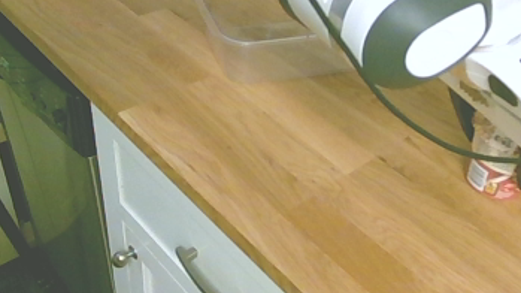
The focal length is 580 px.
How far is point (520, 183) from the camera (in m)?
0.608
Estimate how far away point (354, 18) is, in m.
0.415
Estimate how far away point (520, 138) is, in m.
0.531
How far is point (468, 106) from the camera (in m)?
0.635
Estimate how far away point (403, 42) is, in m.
0.401
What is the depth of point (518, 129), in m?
0.524
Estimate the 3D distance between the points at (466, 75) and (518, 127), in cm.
7.1
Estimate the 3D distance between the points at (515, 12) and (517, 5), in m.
0.007
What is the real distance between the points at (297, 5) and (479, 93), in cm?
20.2
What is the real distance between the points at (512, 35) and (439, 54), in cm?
8.6
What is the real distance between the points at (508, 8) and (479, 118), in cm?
23.1
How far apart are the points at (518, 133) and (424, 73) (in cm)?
15.6
